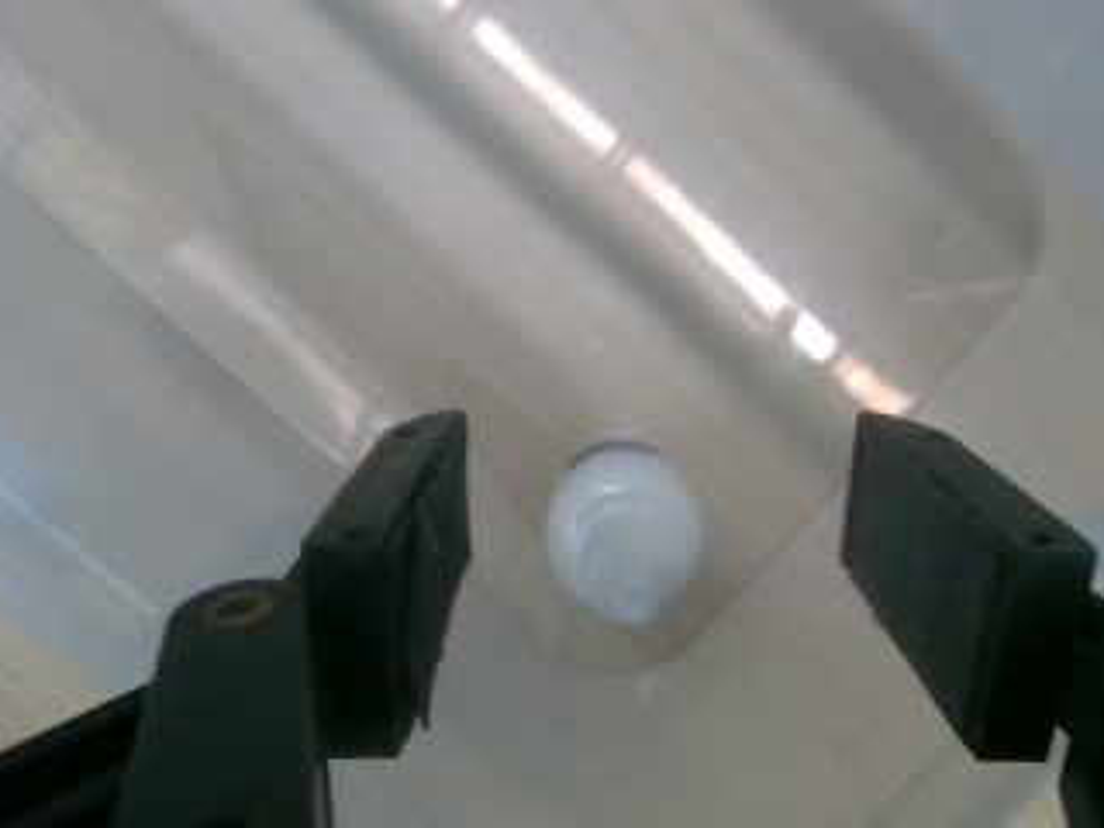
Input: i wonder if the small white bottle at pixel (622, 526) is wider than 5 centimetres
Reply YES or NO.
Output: NO
